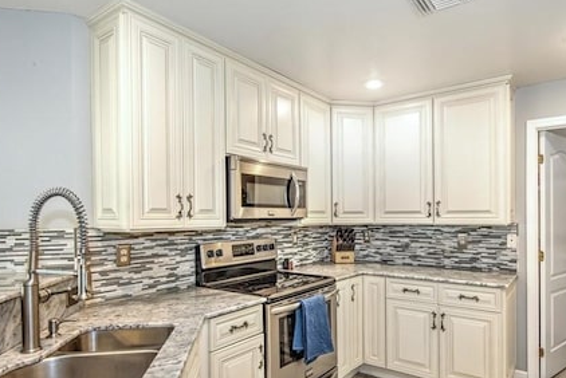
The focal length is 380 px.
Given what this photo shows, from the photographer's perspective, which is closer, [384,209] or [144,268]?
[144,268]

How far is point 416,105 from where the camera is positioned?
122 inches

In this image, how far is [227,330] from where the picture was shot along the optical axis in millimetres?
1869

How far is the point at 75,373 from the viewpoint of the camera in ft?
4.40

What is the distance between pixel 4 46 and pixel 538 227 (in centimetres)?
351

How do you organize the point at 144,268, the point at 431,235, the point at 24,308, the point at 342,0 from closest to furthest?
the point at 24,308, the point at 342,0, the point at 144,268, the point at 431,235

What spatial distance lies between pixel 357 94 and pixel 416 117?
1.73ft

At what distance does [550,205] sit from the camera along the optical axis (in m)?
2.79

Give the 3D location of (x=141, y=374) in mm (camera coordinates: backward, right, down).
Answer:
(-1342, -499, 668)

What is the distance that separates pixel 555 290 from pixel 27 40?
3854mm

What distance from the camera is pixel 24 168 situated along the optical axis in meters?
1.98

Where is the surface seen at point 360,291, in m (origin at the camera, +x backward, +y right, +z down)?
(-2.93, 0.63, 0.84)

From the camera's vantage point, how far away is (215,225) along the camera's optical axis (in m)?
2.29

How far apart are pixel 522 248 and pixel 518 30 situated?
5.38ft

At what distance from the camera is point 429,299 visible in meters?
2.63

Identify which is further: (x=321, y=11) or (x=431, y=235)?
(x=431, y=235)

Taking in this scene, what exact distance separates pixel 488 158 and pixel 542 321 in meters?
1.35

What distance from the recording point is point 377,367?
9.58 ft

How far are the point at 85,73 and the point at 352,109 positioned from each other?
204 centimetres

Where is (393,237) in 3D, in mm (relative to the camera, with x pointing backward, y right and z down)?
(-3435, 1057, 471)

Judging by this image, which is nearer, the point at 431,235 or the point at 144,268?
the point at 144,268

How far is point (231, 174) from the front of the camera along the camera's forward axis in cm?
235

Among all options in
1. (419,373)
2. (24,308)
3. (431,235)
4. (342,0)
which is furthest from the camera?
(431,235)
